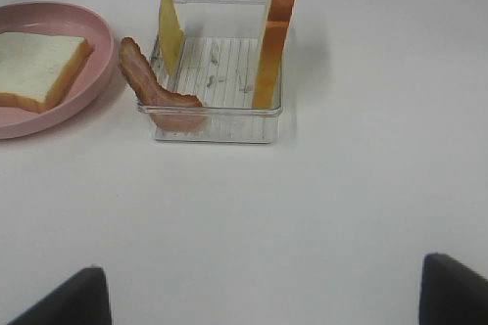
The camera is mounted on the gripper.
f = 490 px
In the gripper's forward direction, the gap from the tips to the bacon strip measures 338 millimetres.
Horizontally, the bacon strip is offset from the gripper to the left.
